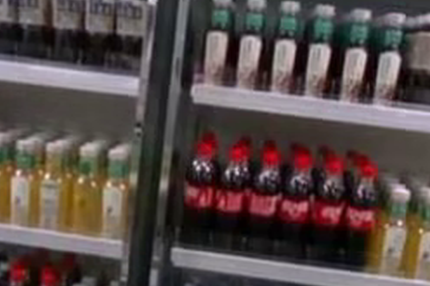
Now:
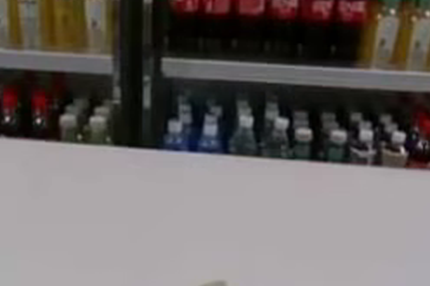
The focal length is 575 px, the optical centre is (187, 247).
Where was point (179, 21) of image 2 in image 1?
[192, 215]
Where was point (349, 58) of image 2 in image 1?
[358, 262]
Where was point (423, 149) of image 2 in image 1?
out of view
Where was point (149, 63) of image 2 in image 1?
[160, 248]
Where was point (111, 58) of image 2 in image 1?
[122, 243]
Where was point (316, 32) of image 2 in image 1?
[325, 235]
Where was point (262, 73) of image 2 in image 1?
[270, 270]
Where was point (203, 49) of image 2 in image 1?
[213, 242]
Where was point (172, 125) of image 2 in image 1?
out of view
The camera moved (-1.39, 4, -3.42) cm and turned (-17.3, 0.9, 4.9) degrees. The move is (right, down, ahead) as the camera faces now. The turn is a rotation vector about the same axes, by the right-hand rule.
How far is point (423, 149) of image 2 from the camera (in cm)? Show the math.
Same point in image 1: out of view, so can't triangulate
Depth ≈ 131.9 cm
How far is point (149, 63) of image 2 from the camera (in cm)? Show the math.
Same point in image 1: (160, 248)
Lens distortion: small
With the camera's turn undone = (160, 248) rotated by (17.3, -0.9, -4.9) degrees = (142, 72)
Disparity in y = 72 - 63 = 9 px, too small to triangulate
Depth ≈ 120.1 cm
